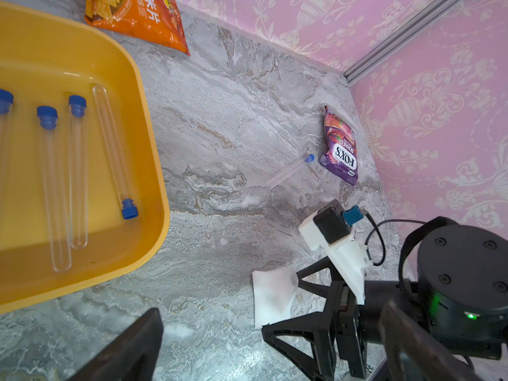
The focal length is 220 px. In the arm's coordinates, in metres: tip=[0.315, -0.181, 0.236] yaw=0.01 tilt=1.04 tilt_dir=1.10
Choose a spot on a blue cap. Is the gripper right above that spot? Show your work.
Blue cap: at (130, 210)
Going straight down, the gripper lands at: (154, 301)
Gap right in the image ≈ -0.045 m
Gap up in the image ≈ 0.088 m
Image right, in the arm's axes = (cos(yaw), sin(yaw)) = (cos(0.01), sin(0.01)) = (1.000, 0.010)
Image up, in the arm's axes = (-sin(yaw), cos(yaw)) = (-0.010, 1.000)
Move = gap right × image right + gap up × image up = -0.045 × (1.000, 0.010) + 0.088 × (-0.010, 1.000) = (-0.046, 0.088) m
Target = tip + move = (0.315, -0.181) + (-0.046, 0.088) = (0.269, -0.093) m
Distance to move = √((-0.046)² + 0.088²) = 0.099 m
Lined up (within 0.02 m)? 0.099 ≥ 0.02, so no
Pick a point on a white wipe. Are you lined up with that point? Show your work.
White wipe: at (274, 283)
Going straight down, the gripper lands at: (154, 301)
Gap right in the image ≈ 0.174 m
Gap up in the image ≈ 0.020 m
Image right, in the arm's axes = (cos(yaw), sin(yaw)) = (cos(0.01), sin(0.01)) = (1.000, 0.010)
Image up, in the arm's axes = (-sin(yaw), cos(yaw)) = (-0.010, 1.000)
Move = gap right × image right + gap up × image up = 0.174 × (1.000, 0.010) + 0.020 × (-0.010, 1.000) = (0.174, 0.022) m
Target = tip + move = (0.315, -0.181) + (0.174, 0.022) = (0.489, -0.159) m
Distance to move = √(0.174² + 0.022²) = 0.175 m
Lined up (within 0.02 m)? 0.175 ≥ 0.02, so no
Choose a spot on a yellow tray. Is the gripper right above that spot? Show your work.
Yellow tray: at (35, 54)
Going straight down, the gripper lands at: (154, 301)
Gap right in the image ≈ -0.164 m
Gap up in the image ≈ 0.227 m
Image right, in the arm's axes = (cos(yaw), sin(yaw)) = (cos(0.01), sin(0.01)) = (1.000, 0.010)
Image up, in the arm's axes = (-sin(yaw), cos(yaw)) = (-0.010, 1.000)
Move = gap right × image right + gap up × image up = -0.164 × (1.000, 0.010) + 0.227 × (-0.010, 1.000) = (-0.166, 0.225) m
Target = tip + move = (0.315, -0.181) + (-0.166, 0.225) = (0.149, 0.044) m
Distance to move = √((-0.166)² + 0.225²) = 0.280 m
Lined up (within 0.02 m)? 0.280 ≥ 0.02, so no
